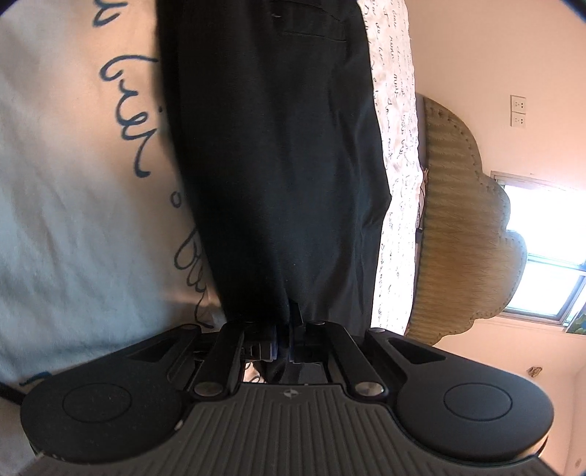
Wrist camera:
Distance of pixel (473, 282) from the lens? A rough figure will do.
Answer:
151cm
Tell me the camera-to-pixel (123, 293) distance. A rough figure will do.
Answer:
6cm
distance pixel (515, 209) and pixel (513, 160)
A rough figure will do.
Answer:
31cm
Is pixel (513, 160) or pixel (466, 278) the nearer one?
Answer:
pixel (513, 160)
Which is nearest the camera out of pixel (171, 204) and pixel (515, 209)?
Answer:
pixel (171, 204)
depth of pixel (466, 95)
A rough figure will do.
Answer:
96cm
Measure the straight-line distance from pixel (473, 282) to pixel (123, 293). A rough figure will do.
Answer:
196cm
